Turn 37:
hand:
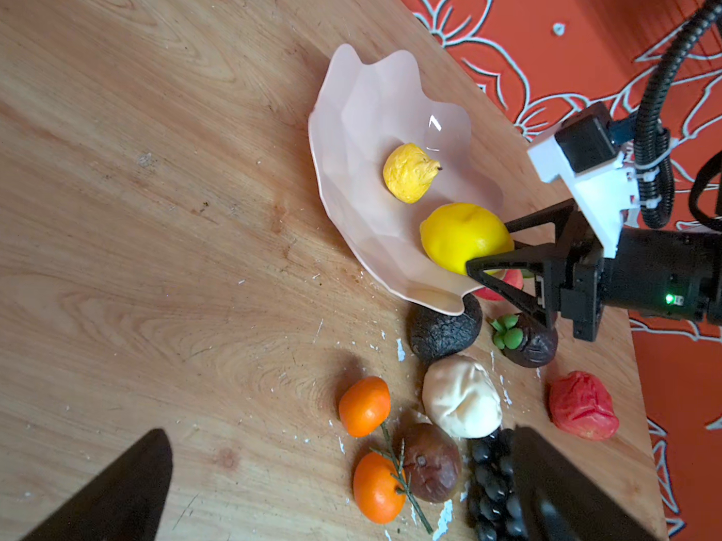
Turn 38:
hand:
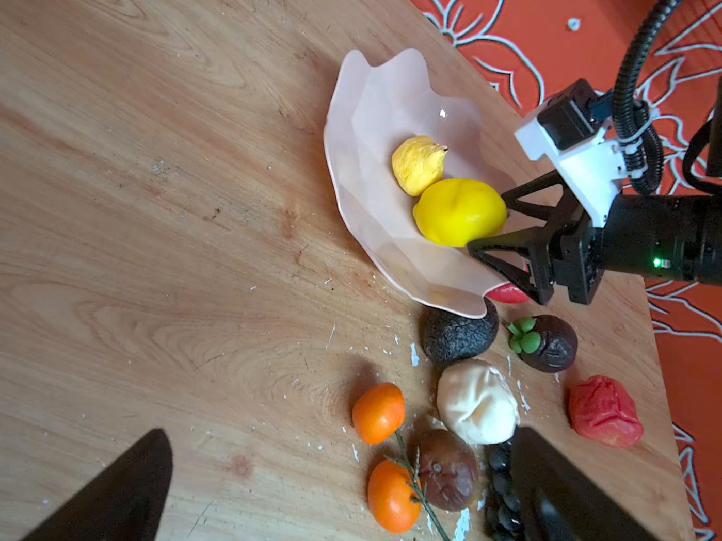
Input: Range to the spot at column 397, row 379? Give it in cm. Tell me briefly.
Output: Depth: 31.8 centimeters.
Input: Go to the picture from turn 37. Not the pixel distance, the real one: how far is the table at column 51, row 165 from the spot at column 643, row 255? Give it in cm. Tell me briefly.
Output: Somewhere around 39.5 centimeters.
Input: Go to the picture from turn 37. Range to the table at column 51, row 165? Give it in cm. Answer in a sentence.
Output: It's about 19.3 centimeters away.
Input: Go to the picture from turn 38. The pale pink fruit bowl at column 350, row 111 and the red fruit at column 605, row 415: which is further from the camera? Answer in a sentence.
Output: The red fruit sits farther back.
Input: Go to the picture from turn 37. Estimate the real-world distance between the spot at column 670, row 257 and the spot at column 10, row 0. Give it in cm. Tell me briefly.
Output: Somewhere around 46.5 centimeters.
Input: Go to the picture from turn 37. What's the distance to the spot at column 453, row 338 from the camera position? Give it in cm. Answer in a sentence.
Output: Its depth is about 32.8 centimeters.
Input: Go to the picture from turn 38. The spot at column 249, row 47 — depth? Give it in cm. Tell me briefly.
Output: 30.5 centimeters.
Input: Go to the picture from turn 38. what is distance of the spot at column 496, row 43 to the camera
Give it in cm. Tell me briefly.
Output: Close to 54.9 centimeters.
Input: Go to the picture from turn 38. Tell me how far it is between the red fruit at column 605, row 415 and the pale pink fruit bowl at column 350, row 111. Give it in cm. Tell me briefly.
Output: Around 43.2 centimeters, point to point.
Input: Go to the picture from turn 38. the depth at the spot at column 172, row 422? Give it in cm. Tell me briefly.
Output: Approximately 20.5 centimeters.
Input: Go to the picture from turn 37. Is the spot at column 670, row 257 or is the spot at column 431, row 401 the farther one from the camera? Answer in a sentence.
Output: The spot at column 431, row 401 is deeper.
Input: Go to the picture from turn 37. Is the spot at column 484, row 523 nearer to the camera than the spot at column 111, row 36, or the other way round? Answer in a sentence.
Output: The spot at column 111, row 36 is closer.
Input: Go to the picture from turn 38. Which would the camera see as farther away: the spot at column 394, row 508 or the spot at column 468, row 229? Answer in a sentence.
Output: The more distant is the spot at column 468, row 229.
